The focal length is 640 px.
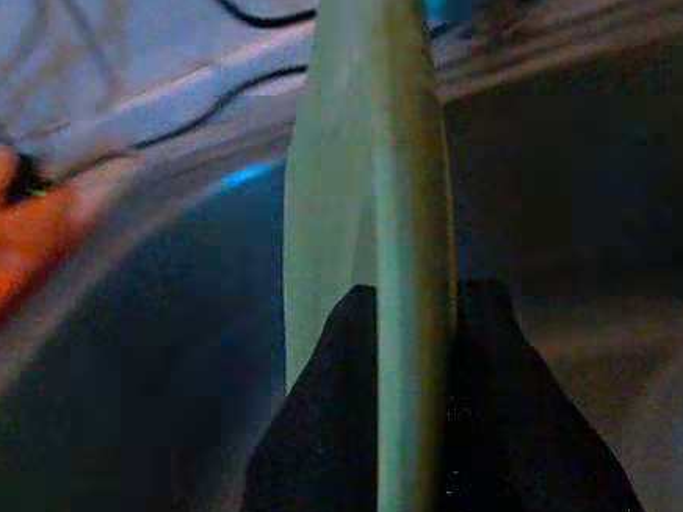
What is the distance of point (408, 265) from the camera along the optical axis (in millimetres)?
64

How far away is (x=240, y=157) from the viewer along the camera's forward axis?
15.10 inches

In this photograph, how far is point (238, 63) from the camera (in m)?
0.43

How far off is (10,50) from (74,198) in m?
0.12

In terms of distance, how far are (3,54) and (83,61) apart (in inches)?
2.22

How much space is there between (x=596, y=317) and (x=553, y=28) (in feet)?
0.52

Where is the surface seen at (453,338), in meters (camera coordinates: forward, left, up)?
(0.075, -0.013, -0.010)

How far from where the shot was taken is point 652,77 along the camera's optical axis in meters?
0.28

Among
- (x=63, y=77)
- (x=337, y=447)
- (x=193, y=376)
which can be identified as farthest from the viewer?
(x=63, y=77)

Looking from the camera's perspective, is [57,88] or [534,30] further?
[57,88]

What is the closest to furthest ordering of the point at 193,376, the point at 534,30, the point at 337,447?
the point at 337,447
the point at 534,30
the point at 193,376

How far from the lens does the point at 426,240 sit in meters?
0.07

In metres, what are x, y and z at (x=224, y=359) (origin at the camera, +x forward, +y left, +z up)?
(0.398, 0.074, -0.065)

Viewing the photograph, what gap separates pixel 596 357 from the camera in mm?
343

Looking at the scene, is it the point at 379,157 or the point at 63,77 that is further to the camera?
the point at 63,77

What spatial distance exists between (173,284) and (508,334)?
1.069ft

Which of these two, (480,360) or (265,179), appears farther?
(265,179)

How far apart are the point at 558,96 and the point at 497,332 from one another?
0.25m

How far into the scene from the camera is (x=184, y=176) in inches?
15.86

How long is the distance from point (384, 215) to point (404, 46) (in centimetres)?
1.8

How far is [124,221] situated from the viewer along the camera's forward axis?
0.39 metres

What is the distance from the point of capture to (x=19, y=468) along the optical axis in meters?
0.30

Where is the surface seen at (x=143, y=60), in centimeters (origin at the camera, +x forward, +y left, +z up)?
(45.1, 14.1, 13.9)
